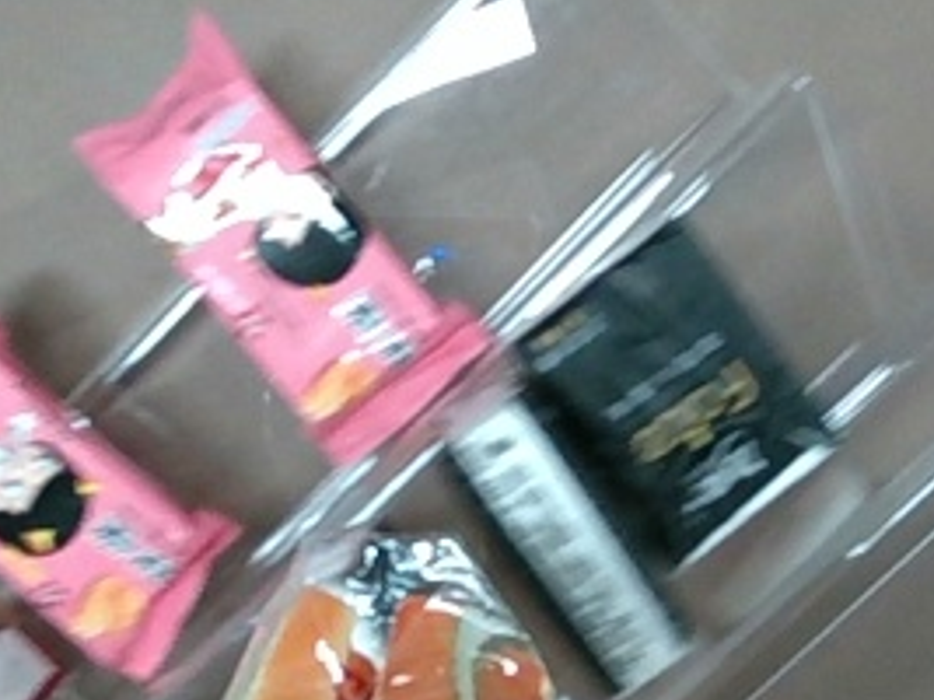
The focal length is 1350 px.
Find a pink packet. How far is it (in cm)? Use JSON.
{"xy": [330, 313], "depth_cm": 38.0}
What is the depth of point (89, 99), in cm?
43.3
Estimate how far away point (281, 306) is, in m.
0.379
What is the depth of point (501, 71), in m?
0.429
